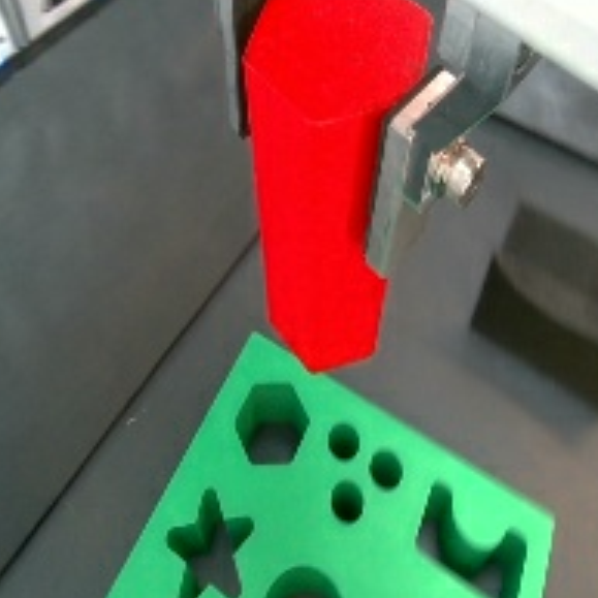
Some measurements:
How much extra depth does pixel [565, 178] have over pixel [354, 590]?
That's about 0.227 metres.
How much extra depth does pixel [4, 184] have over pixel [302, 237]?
That's about 0.213 metres.
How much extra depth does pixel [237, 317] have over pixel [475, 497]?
That's about 0.128 metres.
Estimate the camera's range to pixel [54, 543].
I'd say 0.364 metres.
